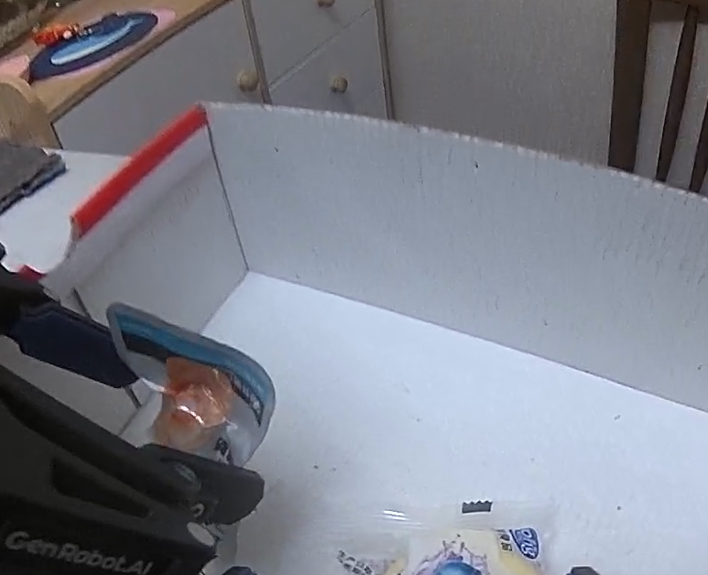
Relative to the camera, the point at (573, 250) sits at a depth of 255 millimetres.
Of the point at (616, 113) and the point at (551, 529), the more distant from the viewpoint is the point at (616, 113).
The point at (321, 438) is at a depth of 291 millimetres.
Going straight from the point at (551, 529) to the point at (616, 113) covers 803 millimetres.
